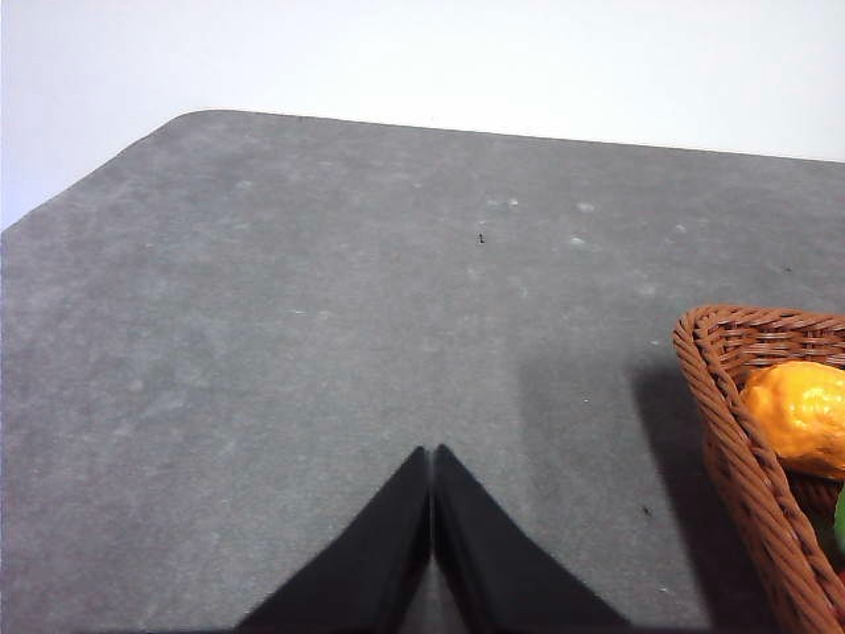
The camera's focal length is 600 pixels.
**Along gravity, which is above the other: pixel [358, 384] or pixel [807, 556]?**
Pixel [807, 556].

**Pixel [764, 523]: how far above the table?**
Around 64 mm.

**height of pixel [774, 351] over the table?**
Around 49 mm.

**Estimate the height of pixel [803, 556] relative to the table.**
Around 67 mm.

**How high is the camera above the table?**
Around 215 mm.

